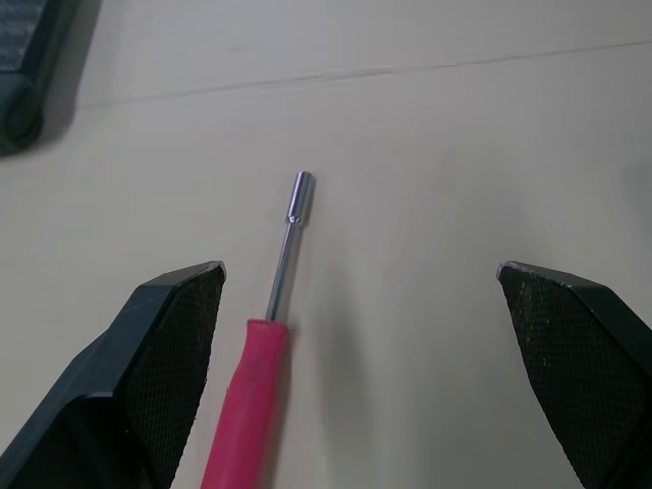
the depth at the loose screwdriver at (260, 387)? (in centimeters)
Around 15.7 centimeters.

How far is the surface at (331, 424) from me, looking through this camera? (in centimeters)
Around 16.4 centimeters.

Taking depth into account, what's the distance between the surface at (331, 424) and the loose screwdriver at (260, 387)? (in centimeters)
It's about 3.4 centimeters.

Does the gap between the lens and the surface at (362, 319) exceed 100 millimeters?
Yes

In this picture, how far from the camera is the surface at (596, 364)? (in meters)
Looks like 0.065 meters.

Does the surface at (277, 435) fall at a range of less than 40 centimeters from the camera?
Yes

